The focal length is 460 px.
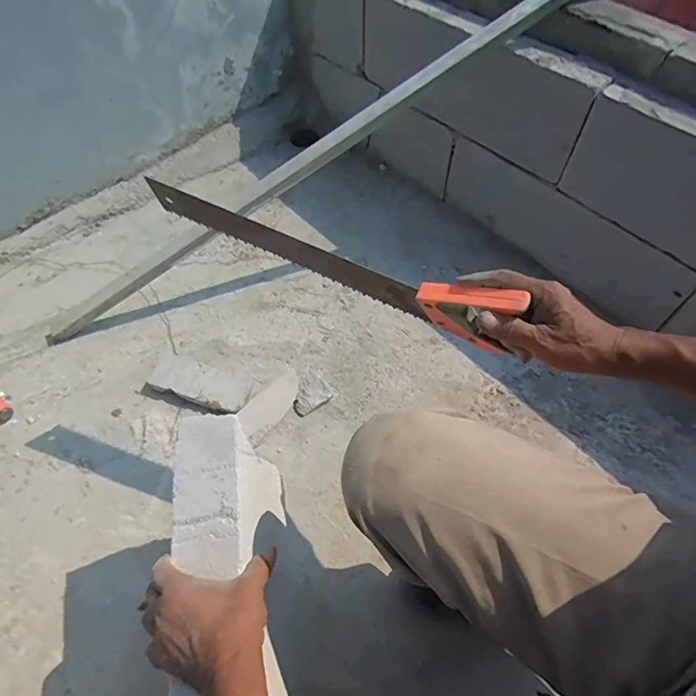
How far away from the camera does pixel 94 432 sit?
0.870 meters

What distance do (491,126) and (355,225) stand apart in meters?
0.384

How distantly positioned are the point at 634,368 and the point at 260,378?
26.94 inches

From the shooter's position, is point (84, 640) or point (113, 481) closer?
point (84, 640)

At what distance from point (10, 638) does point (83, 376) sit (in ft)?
1.480

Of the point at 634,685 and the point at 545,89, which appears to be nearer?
the point at 634,685

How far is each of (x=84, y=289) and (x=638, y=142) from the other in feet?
3.799

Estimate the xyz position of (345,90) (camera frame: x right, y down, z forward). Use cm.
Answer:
(-0.6, -71.3, 128.3)

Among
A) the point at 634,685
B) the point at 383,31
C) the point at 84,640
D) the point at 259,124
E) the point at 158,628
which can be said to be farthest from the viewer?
the point at 259,124

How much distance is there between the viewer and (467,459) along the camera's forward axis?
38.9 centimetres

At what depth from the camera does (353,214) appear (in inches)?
47.47

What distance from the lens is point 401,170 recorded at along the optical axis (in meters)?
1.281

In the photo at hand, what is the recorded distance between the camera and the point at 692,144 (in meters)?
0.735

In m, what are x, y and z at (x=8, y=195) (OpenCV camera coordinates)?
(-0.779, -0.350, 1.062)

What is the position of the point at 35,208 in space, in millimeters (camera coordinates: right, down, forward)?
(-752, -336, 1114)

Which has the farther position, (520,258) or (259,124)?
(259,124)

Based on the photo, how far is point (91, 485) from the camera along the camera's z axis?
2.663 feet

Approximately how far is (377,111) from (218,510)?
761 millimetres

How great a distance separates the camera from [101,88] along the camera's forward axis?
41.51 inches

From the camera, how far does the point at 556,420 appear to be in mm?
898

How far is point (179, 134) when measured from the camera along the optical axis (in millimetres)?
1242

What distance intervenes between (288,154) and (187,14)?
40.7 cm

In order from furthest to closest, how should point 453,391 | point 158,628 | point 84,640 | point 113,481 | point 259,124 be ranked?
point 259,124
point 453,391
point 113,481
point 84,640
point 158,628
